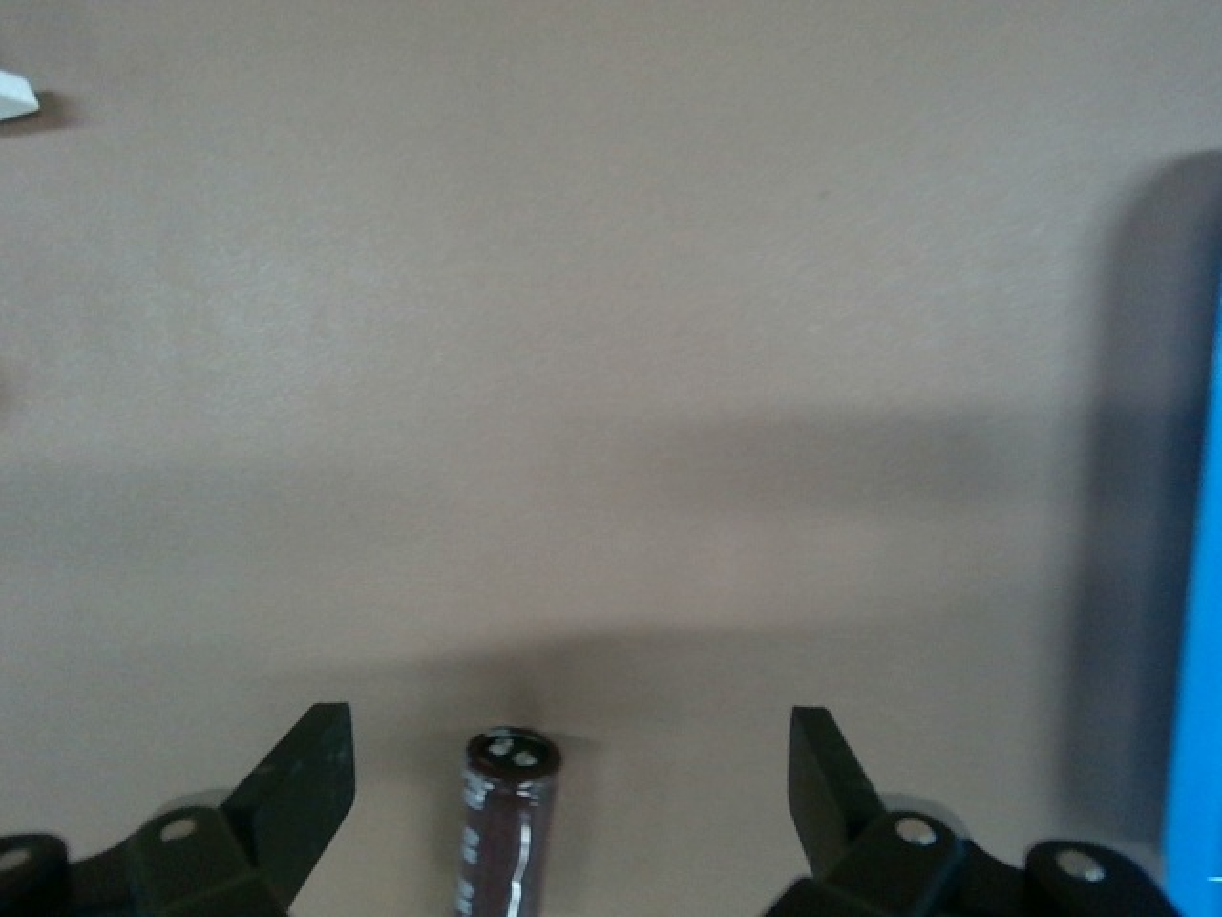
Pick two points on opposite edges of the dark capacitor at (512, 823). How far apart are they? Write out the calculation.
Actual size ≈ 2.5 cm
Edges: (465, 820), (550, 826)
Apparent size = √((550 - 465)² + (826 - 820)²) = 85 px
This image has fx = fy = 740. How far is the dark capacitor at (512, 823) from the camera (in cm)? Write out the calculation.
Depth = focal length × actual size / apparent size = 740 × 2.5 / 85 = 21.8 cm
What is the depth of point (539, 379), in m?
0.224
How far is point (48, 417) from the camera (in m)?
0.222
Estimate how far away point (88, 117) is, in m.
0.212
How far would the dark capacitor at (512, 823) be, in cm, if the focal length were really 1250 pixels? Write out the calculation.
Depth = focal length × actual size / apparent size = 1250 × 2.5 / 85 = 36.8 cm
